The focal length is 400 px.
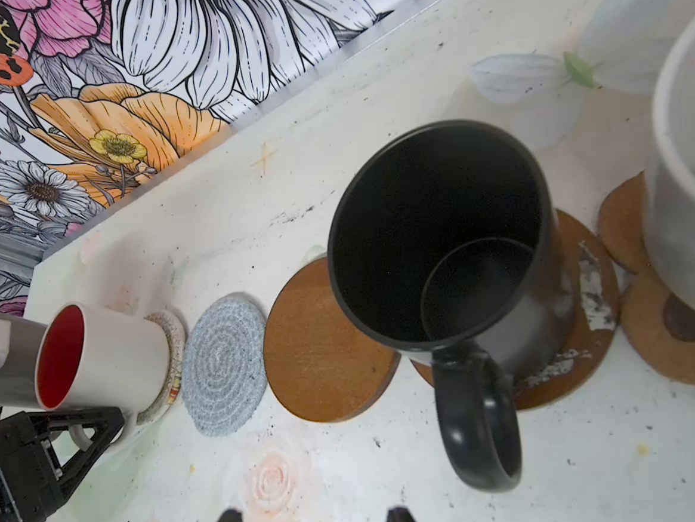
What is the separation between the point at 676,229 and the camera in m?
0.135

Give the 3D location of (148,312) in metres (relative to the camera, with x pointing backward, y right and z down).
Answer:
(-0.413, -0.216, 0.053)

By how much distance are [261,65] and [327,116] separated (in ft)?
0.372

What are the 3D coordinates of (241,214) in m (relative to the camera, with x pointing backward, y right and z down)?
(-0.382, -0.103, -0.039)

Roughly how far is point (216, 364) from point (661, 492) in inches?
11.24

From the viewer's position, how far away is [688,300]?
163 mm

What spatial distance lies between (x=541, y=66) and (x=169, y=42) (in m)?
0.323

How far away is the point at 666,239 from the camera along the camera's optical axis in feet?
0.482

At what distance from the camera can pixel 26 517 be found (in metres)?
0.220

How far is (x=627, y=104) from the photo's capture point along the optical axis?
23.6cm

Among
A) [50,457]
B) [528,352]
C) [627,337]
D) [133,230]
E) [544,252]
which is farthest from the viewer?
[133,230]

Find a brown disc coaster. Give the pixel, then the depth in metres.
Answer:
[589, 329], 0.195 metres

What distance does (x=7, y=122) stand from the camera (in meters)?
0.448

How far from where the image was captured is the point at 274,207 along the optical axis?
360 millimetres

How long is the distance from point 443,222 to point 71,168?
53.0 cm

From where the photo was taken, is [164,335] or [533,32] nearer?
[533,32]

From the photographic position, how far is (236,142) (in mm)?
425

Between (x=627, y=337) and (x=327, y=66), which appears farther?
(x=327, y=66)
